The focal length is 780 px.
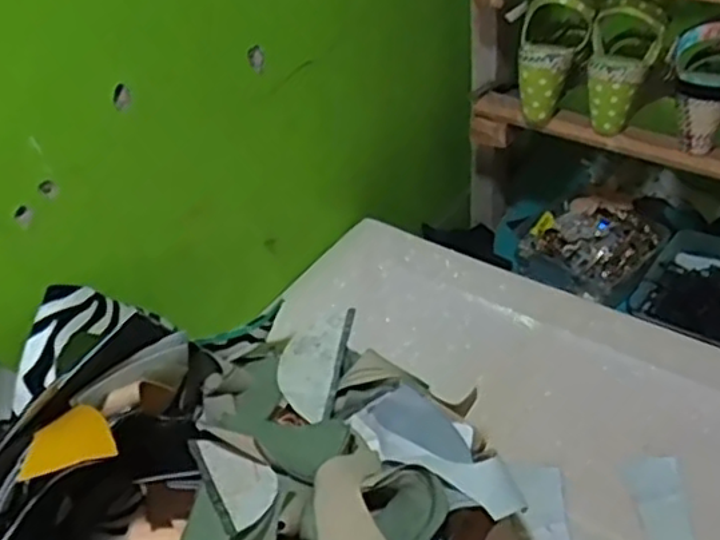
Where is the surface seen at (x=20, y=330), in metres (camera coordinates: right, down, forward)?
(-0.249, 0.044, 0.597)

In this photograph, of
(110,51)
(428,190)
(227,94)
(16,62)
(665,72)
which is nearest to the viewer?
(16,62)

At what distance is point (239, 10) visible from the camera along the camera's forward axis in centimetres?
68.5

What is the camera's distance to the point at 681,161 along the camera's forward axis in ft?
2.719

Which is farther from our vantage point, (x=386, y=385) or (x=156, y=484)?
(x=386, y=385)

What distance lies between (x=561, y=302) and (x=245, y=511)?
16.12 inches

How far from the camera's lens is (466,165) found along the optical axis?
1079 millimetres

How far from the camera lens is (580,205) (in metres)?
1.049

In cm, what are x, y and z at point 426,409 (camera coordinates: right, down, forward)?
(5.3, 10.9, 61.3)

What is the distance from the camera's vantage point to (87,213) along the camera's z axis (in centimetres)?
62.0

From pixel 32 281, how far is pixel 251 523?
24.6cm

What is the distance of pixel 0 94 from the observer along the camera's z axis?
532mm

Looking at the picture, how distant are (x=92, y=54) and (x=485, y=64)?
0.558 metres

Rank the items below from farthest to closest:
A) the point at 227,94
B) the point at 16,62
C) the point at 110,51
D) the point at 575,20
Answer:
1. the point at 575,20
2. the point at 227,94
3. the point at 110,51
4. the point at 16,62

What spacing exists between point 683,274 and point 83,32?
73.4cm

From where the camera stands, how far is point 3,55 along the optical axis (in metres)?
0.528

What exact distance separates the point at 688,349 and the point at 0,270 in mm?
599

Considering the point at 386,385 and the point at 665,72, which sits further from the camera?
the point at 665,72

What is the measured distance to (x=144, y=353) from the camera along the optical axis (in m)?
0.591

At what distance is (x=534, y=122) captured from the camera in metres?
0.908

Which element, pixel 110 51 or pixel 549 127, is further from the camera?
pixel 549 127

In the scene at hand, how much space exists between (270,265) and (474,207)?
38.6 cm

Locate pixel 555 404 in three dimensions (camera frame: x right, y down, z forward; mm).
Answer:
(184, 126, 730)
